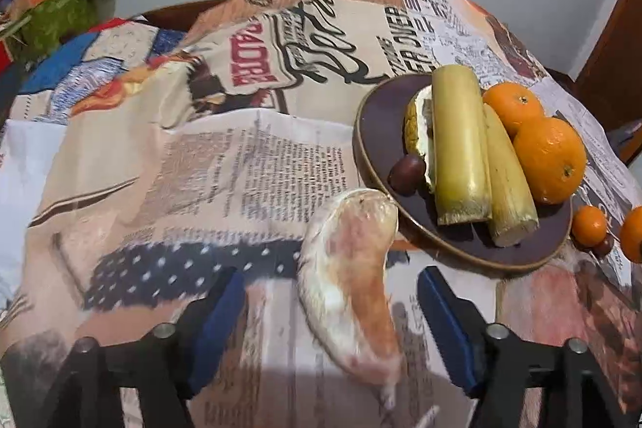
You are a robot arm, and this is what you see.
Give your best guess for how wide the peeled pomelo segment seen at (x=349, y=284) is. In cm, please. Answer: 4.1 cm
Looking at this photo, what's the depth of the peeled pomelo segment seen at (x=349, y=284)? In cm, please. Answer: 13.2 cm
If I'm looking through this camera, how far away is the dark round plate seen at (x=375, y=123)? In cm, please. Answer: 20.8 cm
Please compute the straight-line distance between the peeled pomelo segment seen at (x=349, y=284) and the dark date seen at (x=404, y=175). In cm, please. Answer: 7.6 cm
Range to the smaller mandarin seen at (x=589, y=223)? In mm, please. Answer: 168 mm
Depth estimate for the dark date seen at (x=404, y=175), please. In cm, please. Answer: 17.5 cm
